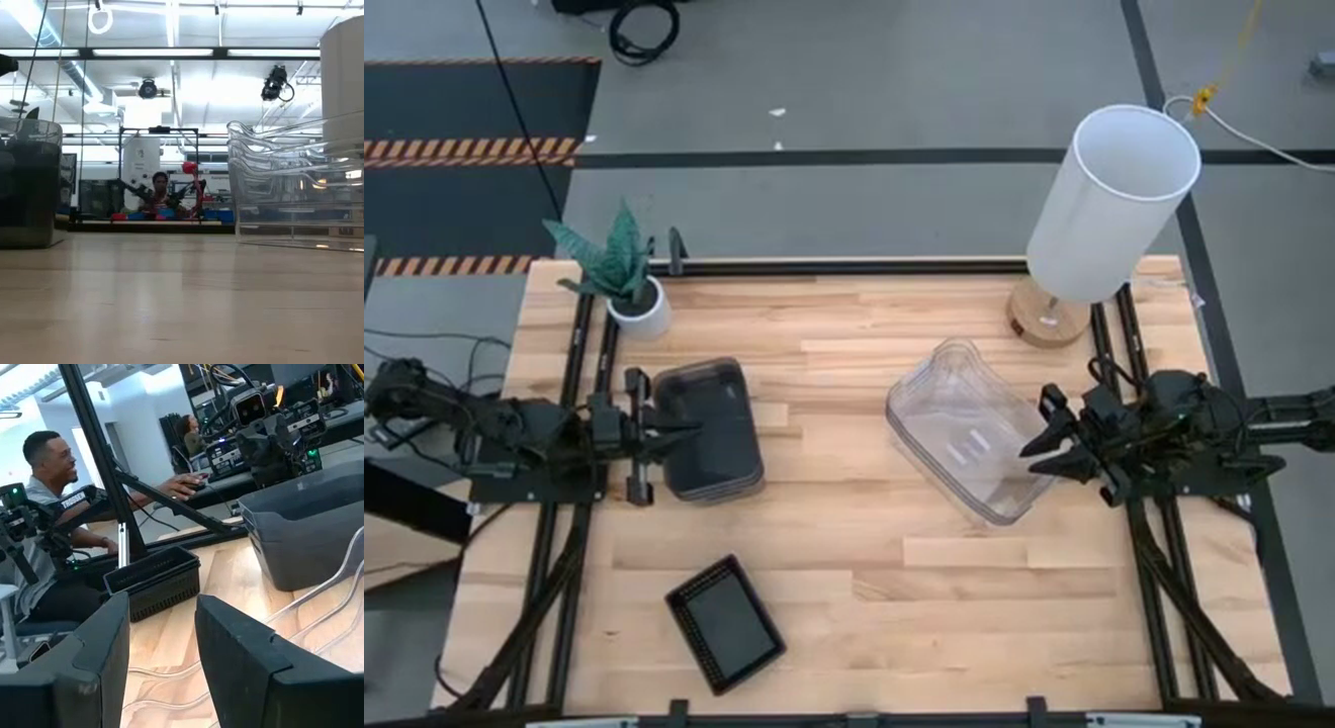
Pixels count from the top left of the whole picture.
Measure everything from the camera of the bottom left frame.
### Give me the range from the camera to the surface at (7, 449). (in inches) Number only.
170.1

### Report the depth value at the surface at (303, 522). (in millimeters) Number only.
475

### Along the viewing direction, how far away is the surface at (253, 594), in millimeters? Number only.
533

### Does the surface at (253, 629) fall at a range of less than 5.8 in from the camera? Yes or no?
yes

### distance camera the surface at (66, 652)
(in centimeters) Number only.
6.3

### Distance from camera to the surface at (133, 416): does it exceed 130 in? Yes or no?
yes

